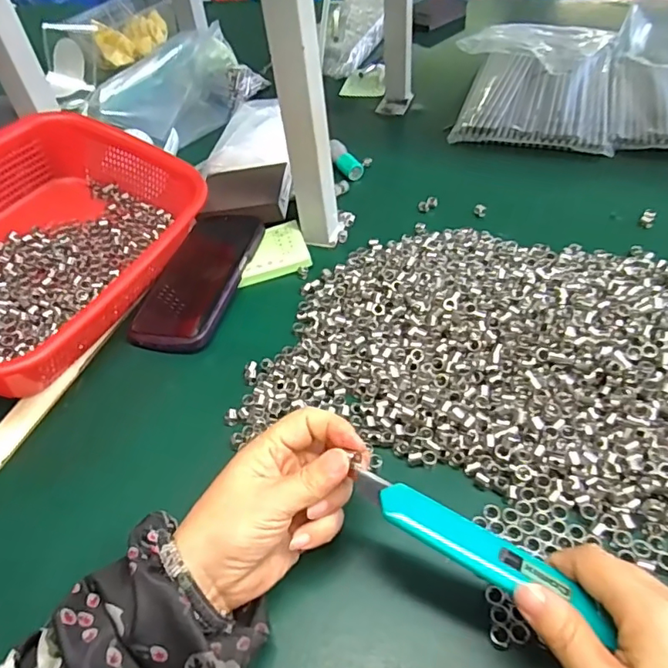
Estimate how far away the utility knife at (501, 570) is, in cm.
26.0
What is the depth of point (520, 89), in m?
0.711
